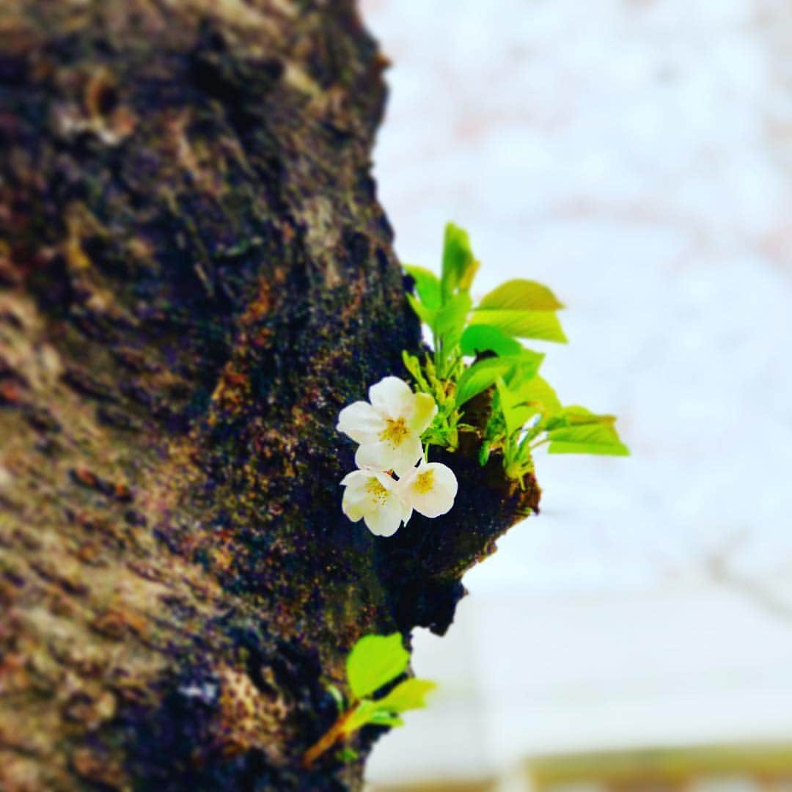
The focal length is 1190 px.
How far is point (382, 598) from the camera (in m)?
0.399
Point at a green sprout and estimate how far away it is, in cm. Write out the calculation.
Pixel: (497, 365)
Endpoints: (422, 268), (554, 453)
Apparent span = sqrt((554 - 422)^2 + (453 - 268)^2) = 227 px
Real span ≈ 8.1 cm
Distance from the camera = focal length * real span / apparent span = 1190 * 8.1 / 227 = 42.5 cm
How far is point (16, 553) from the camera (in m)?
0.314
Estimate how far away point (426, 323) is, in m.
0.425
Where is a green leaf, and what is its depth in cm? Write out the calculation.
Pixel: (522, 323)
Endpoints: (471, 315), (563, 331)
Apparent span = sqrt((563 - 471)^2 + (331 - 315)^2) = 93 px
Real span ≈ 3.4 cm
Distance from the camera = focal length * real span / apparent span = 1190 * 3.4 / 93 = 43.5 cm
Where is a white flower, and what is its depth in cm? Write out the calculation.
Pixel: (388, 425)
Endpoints: (364, 466), (409, 387)
Apparent span = sqrt((409 - 364)^2 + (466 - 387)^2) = 91 px
Real span ≈ 2.9 cm
Distance from the camera = focal length * real span / apparent span = 1190 * 2.9 / 91 = 37.9 cm
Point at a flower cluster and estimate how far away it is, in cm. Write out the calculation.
Pixel: (390, 457)
Endpoints: (386, 377), (395, 532)
Apparent span = sqrt((395 - 386)^2 + (532 - 377)^2) = 155 px
Real span ≈ 5.0 cm
Distance from the camera = focal length * real span / apparent span = 1190 * 5.0 / 155 = 38.4 cm
